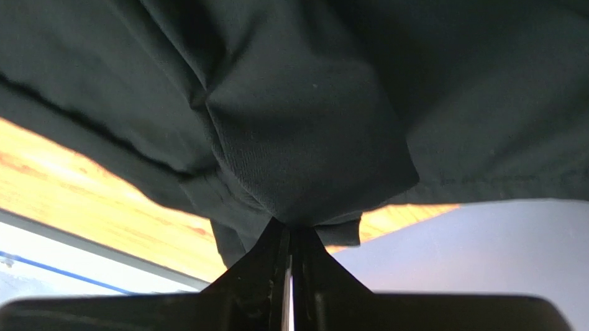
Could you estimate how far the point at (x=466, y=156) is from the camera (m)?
0.185
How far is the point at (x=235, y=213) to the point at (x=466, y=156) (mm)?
127
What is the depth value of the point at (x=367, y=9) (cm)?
13.2
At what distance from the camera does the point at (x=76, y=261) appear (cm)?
34.3
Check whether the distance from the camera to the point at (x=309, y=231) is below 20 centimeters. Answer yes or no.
yes
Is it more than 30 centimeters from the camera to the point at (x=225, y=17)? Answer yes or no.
no
